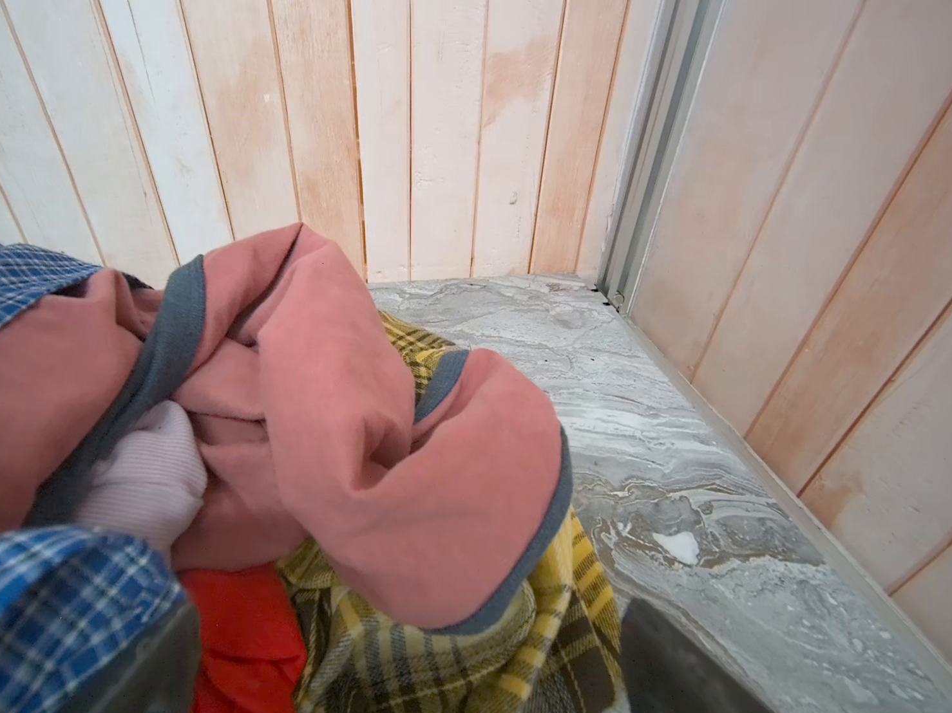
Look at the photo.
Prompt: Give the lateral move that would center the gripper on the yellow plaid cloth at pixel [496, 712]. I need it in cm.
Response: right by 2.7

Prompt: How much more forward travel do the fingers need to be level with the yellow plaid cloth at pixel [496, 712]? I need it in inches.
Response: 0.6

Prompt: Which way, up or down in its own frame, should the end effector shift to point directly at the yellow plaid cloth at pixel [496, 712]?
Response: down

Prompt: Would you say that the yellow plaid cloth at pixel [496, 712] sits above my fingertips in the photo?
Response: no

